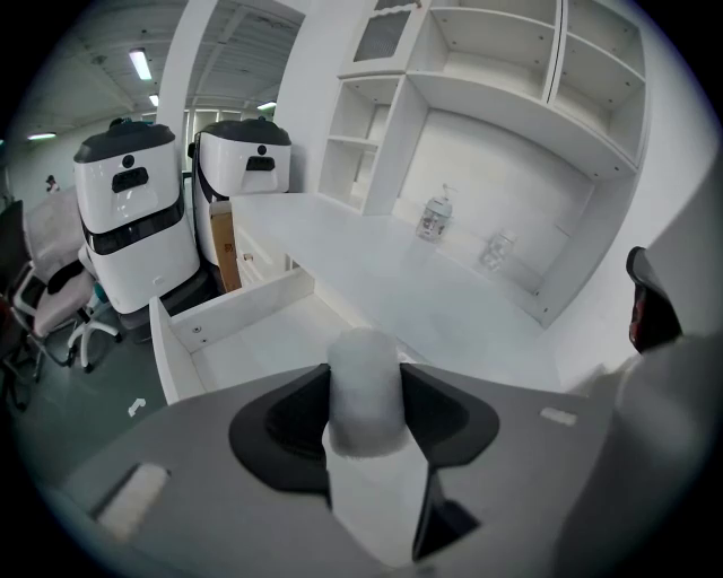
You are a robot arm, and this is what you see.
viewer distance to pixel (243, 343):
0.251 m
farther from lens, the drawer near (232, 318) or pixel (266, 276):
pixel (266, 276)
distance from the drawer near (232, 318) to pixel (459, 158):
0.840 m
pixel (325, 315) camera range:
0.358 m
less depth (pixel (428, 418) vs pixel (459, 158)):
pixel (428, 418)
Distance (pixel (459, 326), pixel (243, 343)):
0.367 m
